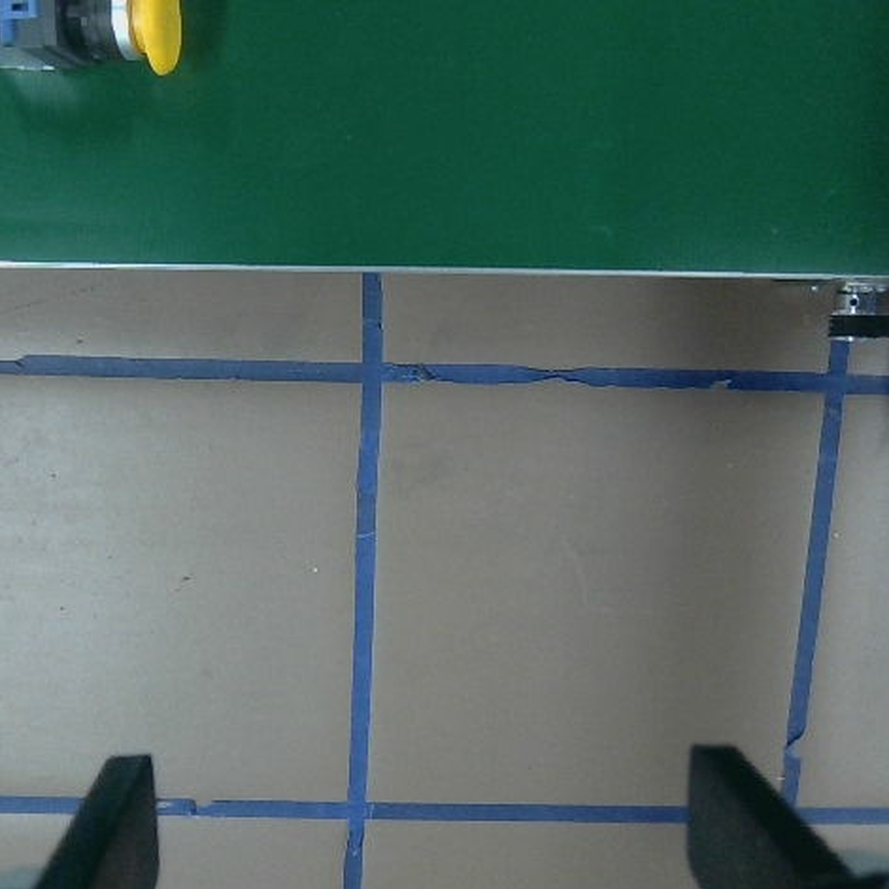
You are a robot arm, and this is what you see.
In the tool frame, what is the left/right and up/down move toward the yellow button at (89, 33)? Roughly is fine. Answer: left 11 cm / up 20 cm
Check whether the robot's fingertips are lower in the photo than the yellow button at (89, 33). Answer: yes
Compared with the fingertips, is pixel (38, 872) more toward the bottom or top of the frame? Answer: bottom
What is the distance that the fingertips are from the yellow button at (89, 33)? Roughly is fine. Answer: about 29 cm
